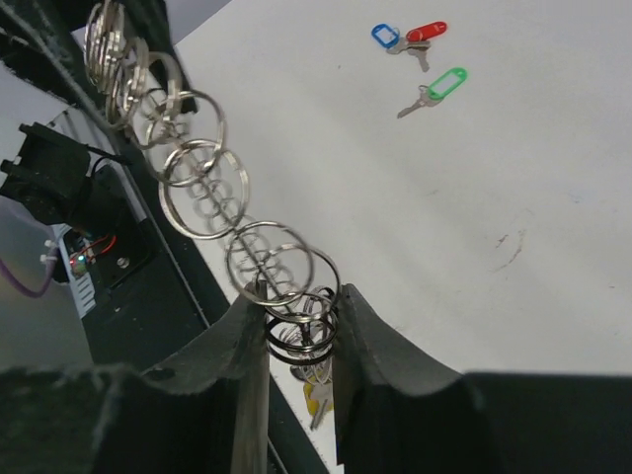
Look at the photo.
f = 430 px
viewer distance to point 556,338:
12.6 in
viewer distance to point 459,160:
16.5 in
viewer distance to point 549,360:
12.4 in
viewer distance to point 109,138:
25.3 in
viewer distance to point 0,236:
24.8 in
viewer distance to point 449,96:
18.1 in
